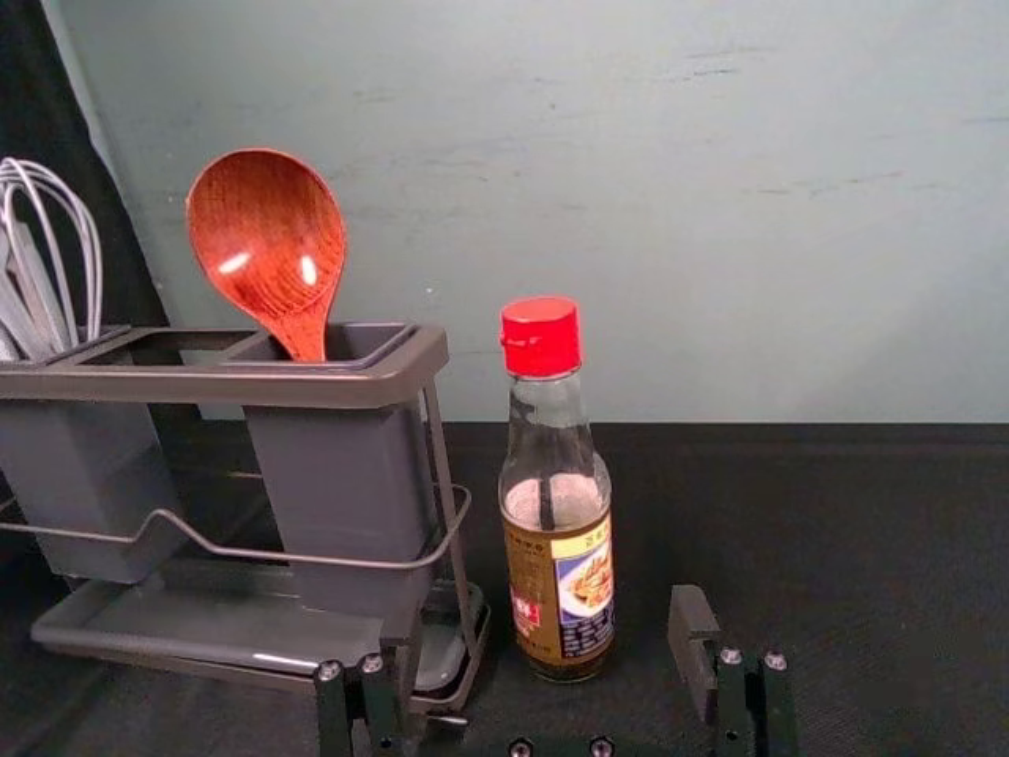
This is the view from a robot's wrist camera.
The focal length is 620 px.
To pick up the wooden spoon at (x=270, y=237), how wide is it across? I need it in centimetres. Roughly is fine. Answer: A gripper closing on the wooden spoon at (x=270, y=237) needs an opening of about 7 centimetres.
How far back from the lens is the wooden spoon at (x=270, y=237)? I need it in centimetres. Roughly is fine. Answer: The wooden spoon at (x=270, y=237) sits 26 centimetres from the camera.
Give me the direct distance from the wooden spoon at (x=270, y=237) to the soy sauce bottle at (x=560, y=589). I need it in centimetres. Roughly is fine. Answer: distance from the wooden spoon at (x=270, y=237) to the soy sauce bottle at (x=560, y=589) is roughly 19 centimetres
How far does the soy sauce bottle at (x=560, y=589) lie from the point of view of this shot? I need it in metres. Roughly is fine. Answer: Measured from the camera, the soy sauce bottle at (x=560, y=589) is 0.26 metres away.
